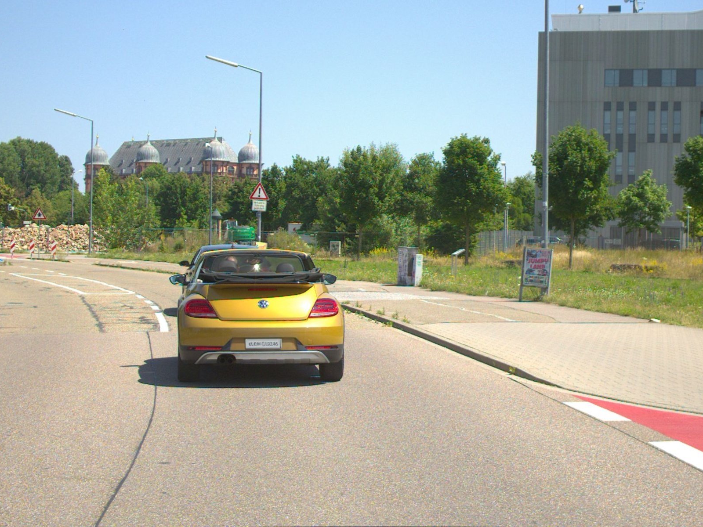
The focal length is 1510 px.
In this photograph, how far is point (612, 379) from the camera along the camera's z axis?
16373 millimetres

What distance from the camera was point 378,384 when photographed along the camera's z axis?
1632 cm

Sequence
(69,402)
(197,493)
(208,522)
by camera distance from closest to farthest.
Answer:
1. (208,522)
2. (197,493)
3. (69,402)

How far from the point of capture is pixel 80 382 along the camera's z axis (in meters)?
16.5

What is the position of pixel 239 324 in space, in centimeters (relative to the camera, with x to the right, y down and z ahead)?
(-113, 61, 1516)

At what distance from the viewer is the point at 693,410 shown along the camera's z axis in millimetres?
13832

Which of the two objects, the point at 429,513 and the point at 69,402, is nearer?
the point at 429,513

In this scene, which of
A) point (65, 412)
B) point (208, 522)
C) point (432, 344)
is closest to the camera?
point (208, 522)

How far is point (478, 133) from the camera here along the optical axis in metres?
79.8

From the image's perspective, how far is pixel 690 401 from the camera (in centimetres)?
1454

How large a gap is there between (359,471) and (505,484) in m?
1.11

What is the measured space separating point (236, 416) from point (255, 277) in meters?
1.90

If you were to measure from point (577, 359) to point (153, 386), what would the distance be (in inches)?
214

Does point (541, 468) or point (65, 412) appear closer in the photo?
point (541, 468)

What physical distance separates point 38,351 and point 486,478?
1184cm

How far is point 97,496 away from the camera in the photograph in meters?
9.24

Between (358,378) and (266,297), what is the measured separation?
4.34ft

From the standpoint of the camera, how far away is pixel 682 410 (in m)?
13.9

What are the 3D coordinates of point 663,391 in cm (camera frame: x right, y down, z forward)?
(318, 129, 1533)

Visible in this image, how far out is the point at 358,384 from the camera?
51.8 ft

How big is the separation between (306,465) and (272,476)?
51 centimetres

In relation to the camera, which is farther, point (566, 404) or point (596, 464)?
point (566, 404)

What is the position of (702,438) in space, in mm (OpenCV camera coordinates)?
(2790, 1381, 11963)
